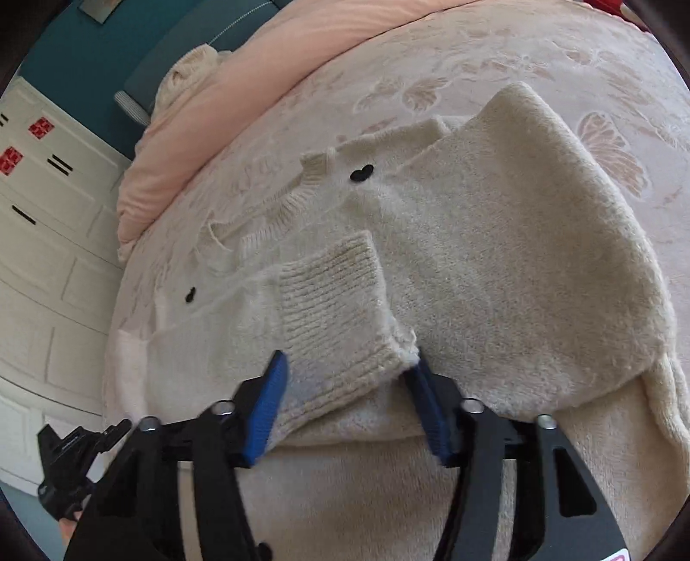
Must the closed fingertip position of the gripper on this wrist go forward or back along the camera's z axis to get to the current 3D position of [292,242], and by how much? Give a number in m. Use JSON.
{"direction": "forward", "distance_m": 0.074}

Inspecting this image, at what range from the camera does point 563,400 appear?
2.89 inches

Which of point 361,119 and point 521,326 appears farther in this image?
point 361,119

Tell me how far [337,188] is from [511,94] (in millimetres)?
152

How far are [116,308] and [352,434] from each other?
0.752 meters

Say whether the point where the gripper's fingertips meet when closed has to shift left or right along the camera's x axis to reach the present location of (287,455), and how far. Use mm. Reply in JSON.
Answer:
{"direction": "left", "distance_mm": 37}

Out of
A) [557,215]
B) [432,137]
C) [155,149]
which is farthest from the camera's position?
[155,149]

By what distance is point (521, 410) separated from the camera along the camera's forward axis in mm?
83

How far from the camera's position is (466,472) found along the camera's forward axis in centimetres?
5.0

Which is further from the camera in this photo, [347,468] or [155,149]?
[155,149]

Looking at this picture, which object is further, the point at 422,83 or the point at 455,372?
the point at 422,83

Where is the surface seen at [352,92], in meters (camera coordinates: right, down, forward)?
(0.009, -0.272, 0.295)

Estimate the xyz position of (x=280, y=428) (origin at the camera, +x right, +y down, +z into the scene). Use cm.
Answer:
(-3.4, 7.1, 12.3)

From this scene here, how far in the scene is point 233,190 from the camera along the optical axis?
33.9 cm

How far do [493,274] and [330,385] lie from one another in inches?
3.60

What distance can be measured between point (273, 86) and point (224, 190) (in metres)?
0.301

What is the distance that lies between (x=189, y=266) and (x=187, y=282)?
0.090ft

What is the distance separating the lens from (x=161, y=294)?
34.4 cm

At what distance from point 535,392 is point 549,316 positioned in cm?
3.1

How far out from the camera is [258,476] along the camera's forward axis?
14.2 centimetres

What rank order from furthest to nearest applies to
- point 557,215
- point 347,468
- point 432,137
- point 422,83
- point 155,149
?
point 155,149, point 422,83, point 432,137, point 347,468, point 557,215

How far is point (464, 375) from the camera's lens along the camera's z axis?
0.103 meters

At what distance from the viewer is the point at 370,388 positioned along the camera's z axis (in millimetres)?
109

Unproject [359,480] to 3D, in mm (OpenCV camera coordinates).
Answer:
(7, 97, 113)

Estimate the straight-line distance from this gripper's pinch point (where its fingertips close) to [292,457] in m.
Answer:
0.073

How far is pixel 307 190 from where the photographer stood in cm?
22.7

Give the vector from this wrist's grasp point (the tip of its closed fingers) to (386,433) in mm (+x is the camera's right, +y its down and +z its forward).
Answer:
(17, 29, -19)
